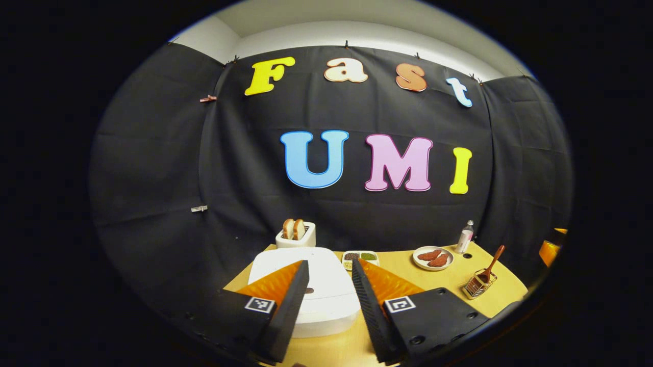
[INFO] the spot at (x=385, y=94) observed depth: 26.5 inches.
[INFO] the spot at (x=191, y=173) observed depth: 25.6 inches.
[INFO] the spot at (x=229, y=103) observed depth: 27.7 inches.
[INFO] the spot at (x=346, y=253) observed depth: 27.5 inches.
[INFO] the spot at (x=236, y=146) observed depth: 29.4 inches.
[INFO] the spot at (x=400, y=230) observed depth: 30.0 inches.
